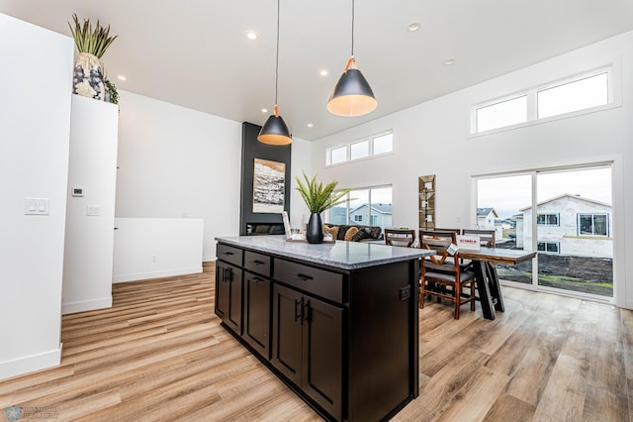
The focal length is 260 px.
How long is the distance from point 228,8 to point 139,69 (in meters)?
2.41

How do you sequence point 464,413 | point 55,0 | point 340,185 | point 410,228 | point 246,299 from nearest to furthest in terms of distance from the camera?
point 464,413 < point 246,299 < point 55,0 < point 410,228 < point 340,185

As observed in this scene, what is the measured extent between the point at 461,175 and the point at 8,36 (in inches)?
233

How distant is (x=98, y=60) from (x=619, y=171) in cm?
680

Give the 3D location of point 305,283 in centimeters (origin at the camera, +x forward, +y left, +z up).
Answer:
(155, 7, -43)

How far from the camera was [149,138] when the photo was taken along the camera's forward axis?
5.65 m

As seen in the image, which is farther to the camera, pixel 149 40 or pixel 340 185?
pixel 340 185

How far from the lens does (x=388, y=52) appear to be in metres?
3.95

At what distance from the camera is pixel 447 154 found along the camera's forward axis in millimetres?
5227

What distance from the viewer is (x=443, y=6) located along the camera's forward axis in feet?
10.0

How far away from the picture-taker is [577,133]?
3.81 meters

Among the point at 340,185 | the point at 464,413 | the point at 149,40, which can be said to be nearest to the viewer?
the point at 464,413

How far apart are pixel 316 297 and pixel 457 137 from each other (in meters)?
4.96

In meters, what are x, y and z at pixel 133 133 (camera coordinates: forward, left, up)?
(5.45, 3.84, 1.63)

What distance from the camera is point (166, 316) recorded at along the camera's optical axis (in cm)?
292

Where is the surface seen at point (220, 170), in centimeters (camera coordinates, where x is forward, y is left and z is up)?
(670, 248, 103)

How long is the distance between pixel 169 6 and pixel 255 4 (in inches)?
41.5

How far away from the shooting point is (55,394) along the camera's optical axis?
161 cm

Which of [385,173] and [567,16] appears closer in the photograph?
[567,16]

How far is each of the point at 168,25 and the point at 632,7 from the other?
5.66m

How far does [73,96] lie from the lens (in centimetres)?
291

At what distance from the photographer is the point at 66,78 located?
196 centimetres
